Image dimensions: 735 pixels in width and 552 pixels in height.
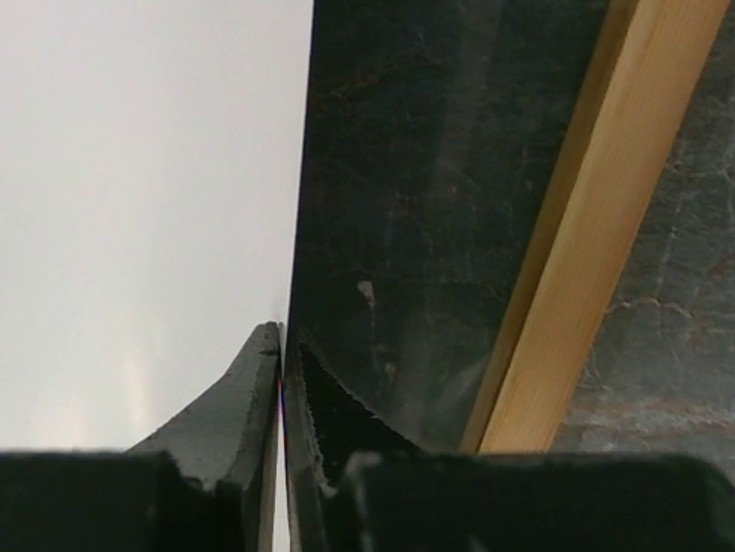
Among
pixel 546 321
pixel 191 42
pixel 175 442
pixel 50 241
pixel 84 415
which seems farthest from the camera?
pixel 84 415

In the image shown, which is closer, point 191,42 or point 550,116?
point 550,116

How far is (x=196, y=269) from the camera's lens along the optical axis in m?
0.20

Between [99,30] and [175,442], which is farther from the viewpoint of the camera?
[99,30]

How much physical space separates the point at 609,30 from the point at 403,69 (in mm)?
47

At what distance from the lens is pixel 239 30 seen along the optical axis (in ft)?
0.57

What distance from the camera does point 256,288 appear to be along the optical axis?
198 millimetres

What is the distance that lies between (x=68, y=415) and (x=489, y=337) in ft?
0.54

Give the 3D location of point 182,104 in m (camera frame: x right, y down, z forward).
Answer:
(-0.055, -0.051, 0.186)

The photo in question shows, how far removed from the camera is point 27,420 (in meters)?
0.25

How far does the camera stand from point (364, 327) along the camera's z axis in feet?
0.63

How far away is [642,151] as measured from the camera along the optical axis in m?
0.14

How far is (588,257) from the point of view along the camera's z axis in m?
0.15

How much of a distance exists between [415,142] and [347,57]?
0.093 feet

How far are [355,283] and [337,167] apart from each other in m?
0.03

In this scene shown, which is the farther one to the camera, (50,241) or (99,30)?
(50,241)

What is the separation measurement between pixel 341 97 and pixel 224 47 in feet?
0.12

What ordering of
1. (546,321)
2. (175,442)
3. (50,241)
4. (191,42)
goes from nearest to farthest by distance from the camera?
(175,442) < (546,321) < (191,42) < (50,241)

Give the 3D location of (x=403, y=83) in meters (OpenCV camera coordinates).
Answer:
(0.009, -0.049, 0.167)

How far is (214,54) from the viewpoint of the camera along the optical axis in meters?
0.18

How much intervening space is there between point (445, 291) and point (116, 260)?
11.0 centimetres

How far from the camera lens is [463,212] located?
17.3 cm

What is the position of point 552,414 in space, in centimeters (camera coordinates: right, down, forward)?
(4.4, 3.3, 16.4)
